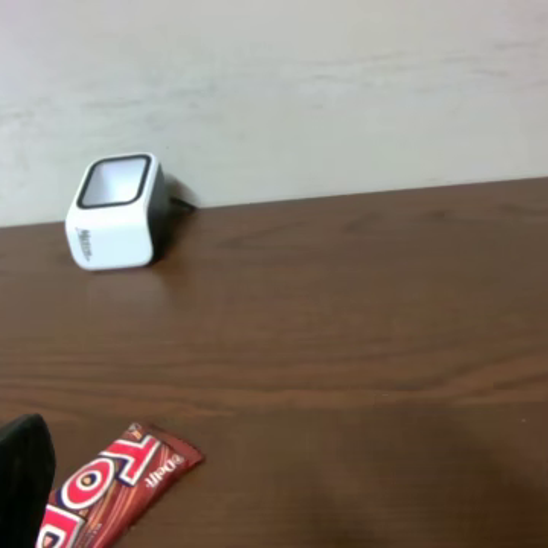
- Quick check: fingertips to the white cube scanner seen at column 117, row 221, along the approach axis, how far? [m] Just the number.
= 0.372
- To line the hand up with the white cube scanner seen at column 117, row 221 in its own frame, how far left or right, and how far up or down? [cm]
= 16.9 left / 7.9 down
